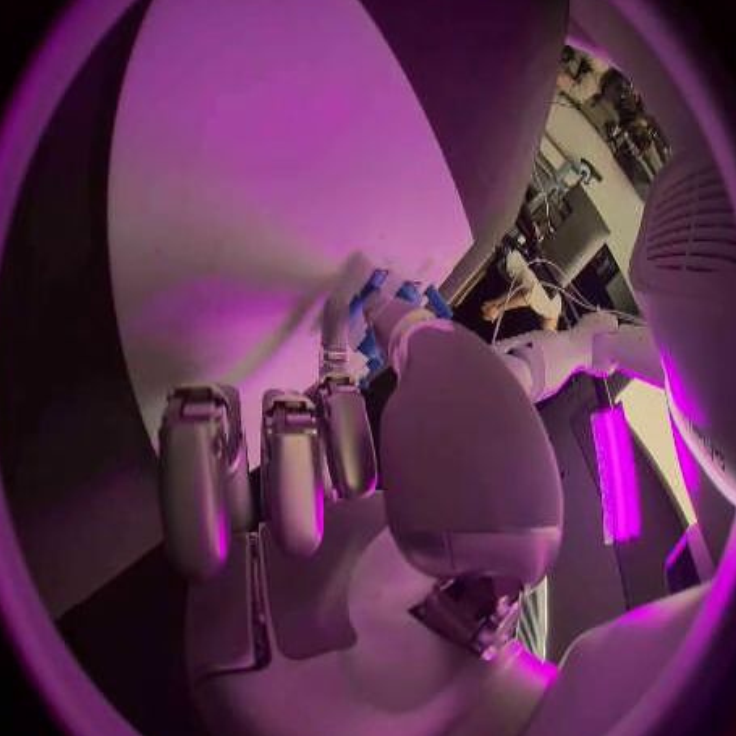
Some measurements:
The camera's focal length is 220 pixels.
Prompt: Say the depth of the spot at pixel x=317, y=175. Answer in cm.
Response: 6.4 cm

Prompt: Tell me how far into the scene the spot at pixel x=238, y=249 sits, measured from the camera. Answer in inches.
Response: 2.5 in

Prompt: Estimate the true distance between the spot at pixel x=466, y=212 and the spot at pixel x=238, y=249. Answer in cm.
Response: 21.4 cm

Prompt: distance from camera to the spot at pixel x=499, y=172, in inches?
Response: 6.6 in

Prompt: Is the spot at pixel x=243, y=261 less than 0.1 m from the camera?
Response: Yes

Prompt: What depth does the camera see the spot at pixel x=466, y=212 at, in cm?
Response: 18.8 cm

